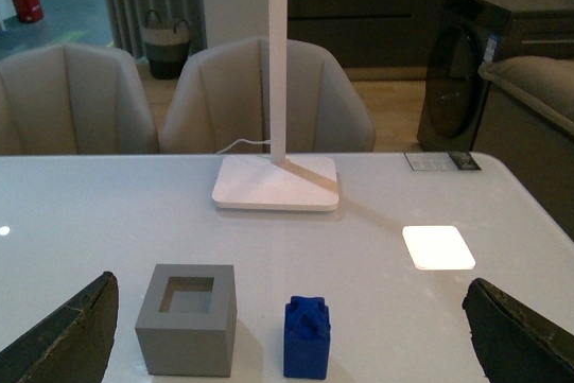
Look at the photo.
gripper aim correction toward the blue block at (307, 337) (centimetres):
right by 4.0, down by 25.7
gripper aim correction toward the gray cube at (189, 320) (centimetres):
left by 7.5, down by 24.3
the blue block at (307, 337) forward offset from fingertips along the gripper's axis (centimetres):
21.2
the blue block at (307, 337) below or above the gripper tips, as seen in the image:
below
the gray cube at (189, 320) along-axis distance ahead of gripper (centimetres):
22.1
